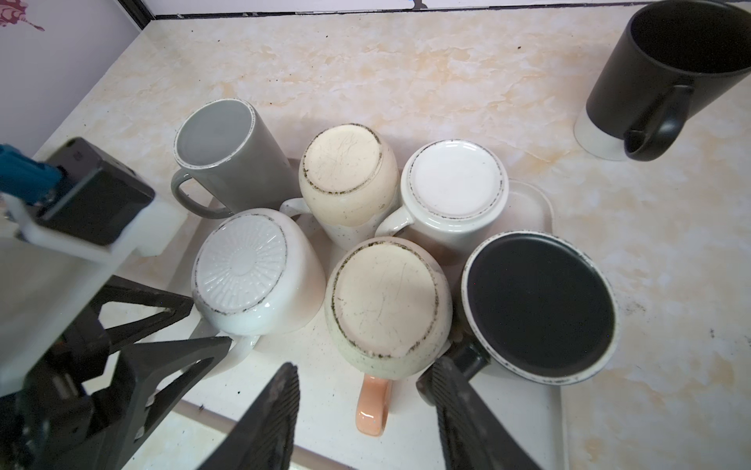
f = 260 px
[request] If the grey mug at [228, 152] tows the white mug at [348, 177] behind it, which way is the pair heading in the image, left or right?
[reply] left
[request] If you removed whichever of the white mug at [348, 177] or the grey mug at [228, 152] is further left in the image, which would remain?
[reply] the white mug
